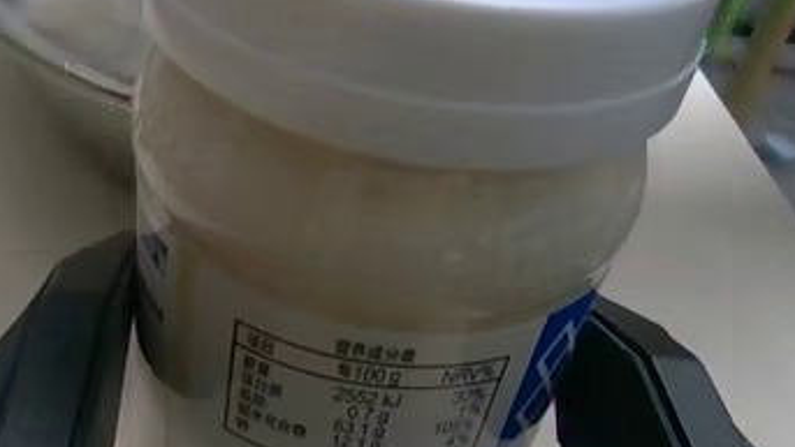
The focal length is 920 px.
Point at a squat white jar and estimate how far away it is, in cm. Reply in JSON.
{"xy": [390, 237], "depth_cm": 7.5}
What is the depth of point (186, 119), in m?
0.080
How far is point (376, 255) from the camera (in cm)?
7.6
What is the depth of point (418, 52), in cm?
6.5
